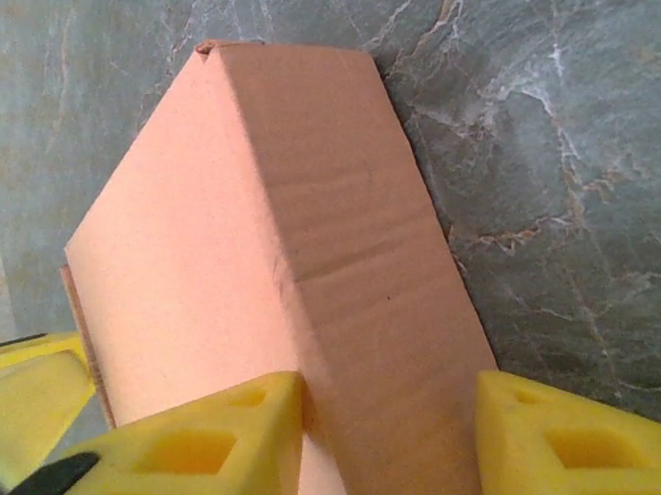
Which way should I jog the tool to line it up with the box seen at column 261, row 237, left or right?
left
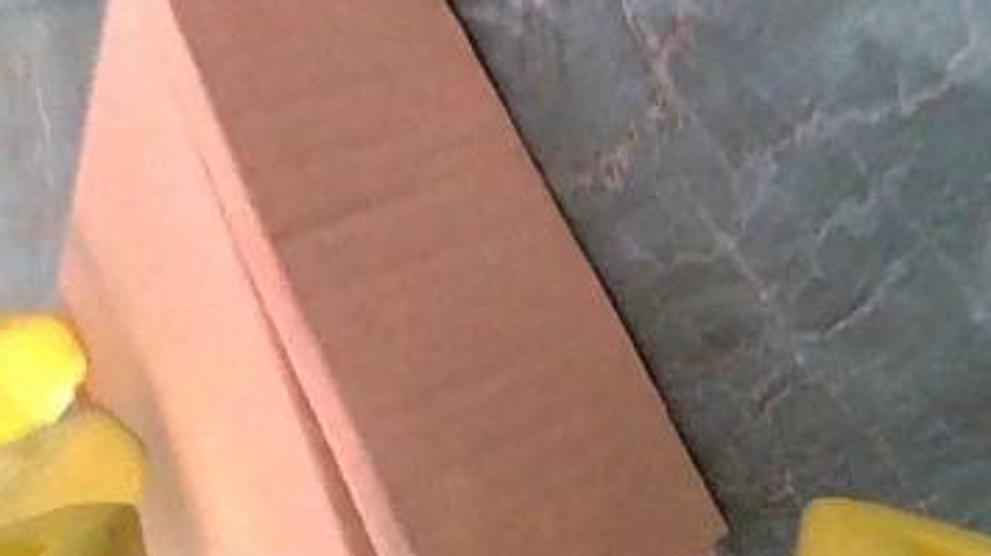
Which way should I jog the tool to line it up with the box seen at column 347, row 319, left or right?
left
